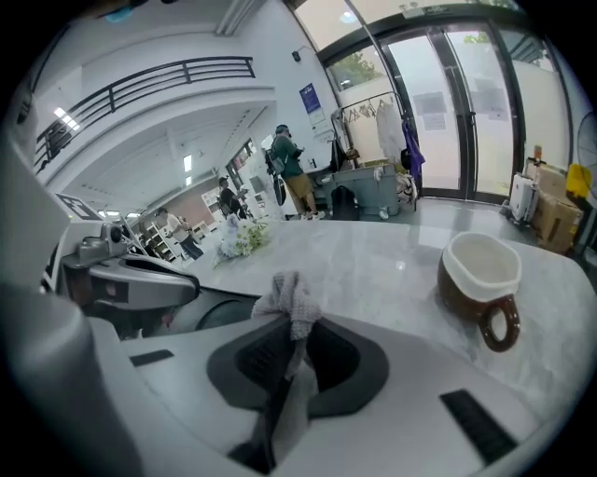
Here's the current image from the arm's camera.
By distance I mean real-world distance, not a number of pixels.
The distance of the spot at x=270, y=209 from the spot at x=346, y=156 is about 8 feet.
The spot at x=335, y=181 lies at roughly 6 feet from the camera.
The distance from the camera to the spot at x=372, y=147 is 6 feet.
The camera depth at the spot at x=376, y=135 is 5 feet.
